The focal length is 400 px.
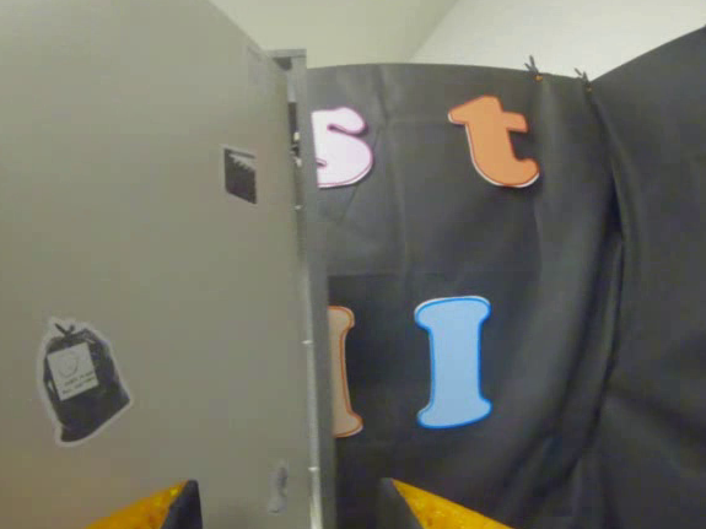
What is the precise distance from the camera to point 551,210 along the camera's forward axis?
862 millimetres

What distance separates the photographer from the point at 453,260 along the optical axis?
85.4 cm

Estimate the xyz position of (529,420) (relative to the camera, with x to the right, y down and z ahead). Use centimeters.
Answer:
(41.8, 38.4, 79.3)

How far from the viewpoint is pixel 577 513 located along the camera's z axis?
0.738 metres

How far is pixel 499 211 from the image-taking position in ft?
2.842

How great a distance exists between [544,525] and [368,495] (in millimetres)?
509

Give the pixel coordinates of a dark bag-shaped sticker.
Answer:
(80, 381)

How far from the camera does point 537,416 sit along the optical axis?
0.792m

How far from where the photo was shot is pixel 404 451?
0.790 m

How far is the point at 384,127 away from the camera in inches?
35.78

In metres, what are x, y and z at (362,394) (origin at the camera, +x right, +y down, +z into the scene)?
(0.026, 0.315, 0.815)

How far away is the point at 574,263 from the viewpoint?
838 mm

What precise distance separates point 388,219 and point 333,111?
343 millimetres

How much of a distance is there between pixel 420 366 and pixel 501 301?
0.241 m

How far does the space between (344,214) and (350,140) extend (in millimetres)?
210
